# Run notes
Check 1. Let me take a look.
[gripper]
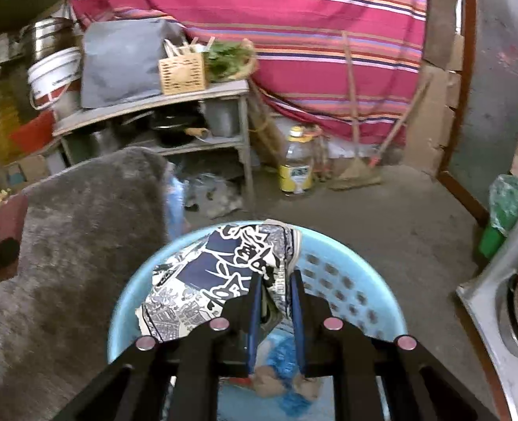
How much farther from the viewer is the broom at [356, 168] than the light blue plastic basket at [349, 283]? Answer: 0.97 m.
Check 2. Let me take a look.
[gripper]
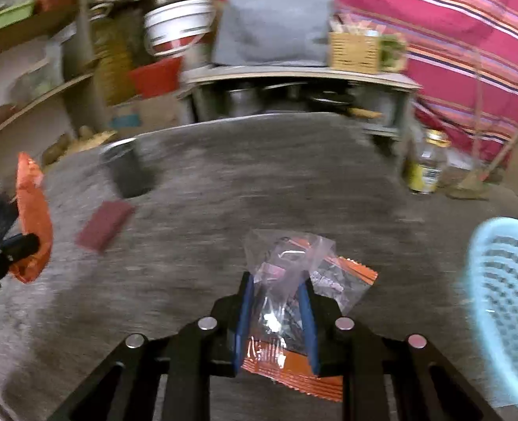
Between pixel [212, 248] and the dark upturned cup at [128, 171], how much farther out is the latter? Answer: 0.06 m.
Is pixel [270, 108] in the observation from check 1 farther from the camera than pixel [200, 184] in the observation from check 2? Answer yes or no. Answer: Yes.
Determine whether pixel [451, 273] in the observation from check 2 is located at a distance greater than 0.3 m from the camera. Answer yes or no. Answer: No.
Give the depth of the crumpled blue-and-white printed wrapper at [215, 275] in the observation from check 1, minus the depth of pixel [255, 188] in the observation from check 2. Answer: -0.16 m.
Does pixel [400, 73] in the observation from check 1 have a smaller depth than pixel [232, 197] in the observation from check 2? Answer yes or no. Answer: No.
